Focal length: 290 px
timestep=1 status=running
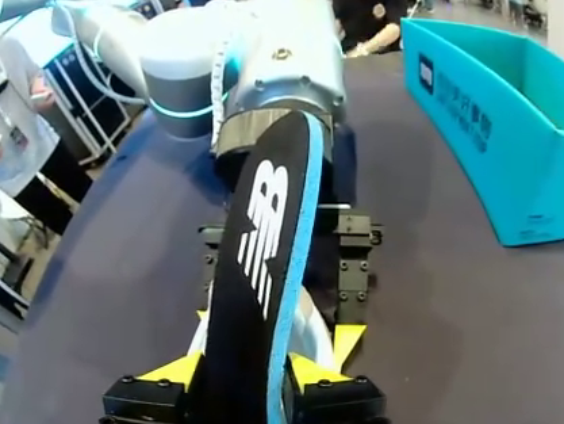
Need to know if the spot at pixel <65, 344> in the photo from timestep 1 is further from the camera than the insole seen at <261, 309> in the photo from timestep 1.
Yes
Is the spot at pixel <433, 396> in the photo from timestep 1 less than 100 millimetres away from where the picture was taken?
No
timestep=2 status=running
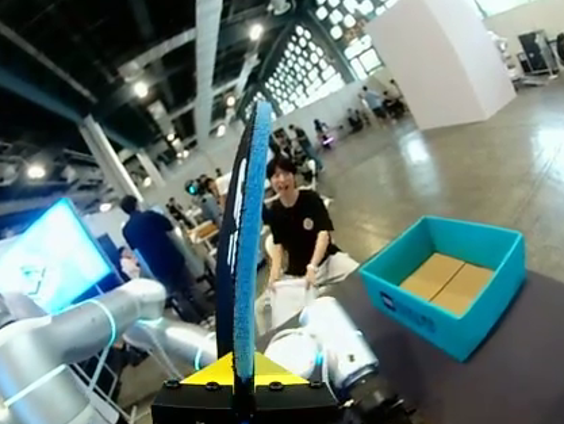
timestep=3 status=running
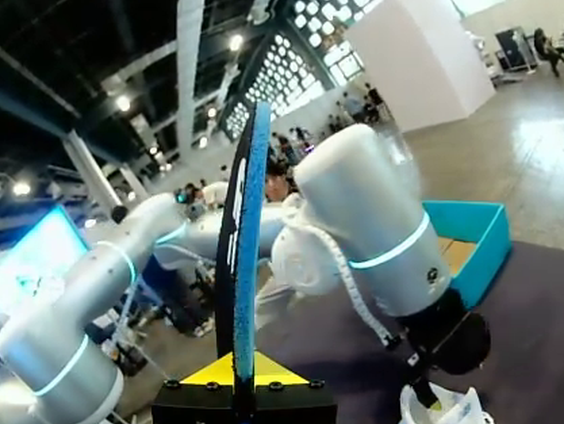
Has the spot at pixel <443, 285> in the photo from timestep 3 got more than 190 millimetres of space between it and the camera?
Yes
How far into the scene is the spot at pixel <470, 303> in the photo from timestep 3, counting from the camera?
~533 millimetres
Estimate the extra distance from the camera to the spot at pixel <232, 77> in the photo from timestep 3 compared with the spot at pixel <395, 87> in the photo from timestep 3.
~1825 millimetres
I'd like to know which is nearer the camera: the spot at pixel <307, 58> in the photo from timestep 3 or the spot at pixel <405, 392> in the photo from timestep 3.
The spot at pixel <405, 392> in the photo from timestep 3
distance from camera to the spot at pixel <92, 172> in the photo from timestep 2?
~5907 millimetres
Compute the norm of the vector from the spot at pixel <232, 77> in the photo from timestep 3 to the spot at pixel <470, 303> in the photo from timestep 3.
~8095 millimetres
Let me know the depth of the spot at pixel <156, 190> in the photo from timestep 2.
~6734 millimetres
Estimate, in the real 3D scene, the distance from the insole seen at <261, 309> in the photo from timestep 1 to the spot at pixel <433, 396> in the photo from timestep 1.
~172 millimetres
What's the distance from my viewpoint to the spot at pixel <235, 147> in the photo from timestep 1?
~147 millimetres
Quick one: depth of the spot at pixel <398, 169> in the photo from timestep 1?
~328 millimetres
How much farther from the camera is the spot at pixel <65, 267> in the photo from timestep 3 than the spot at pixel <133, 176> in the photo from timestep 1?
1068 millimetres
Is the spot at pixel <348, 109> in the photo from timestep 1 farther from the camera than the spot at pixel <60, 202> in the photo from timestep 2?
No
